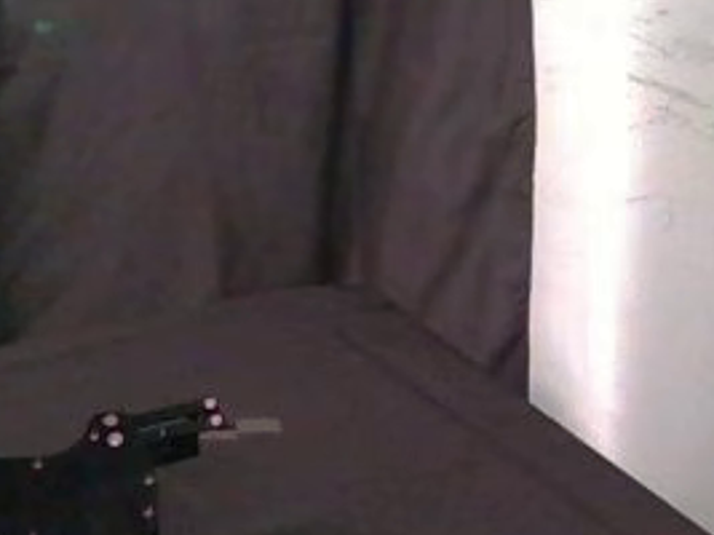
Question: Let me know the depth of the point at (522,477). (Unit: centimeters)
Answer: 63.6 cm

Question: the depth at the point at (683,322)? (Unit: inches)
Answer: 39.1 in

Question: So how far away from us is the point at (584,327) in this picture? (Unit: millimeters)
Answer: 1152 mm

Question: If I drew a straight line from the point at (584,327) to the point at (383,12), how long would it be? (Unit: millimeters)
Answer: 426 mm

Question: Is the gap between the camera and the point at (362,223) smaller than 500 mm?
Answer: No

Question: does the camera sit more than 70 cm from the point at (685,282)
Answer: Yes

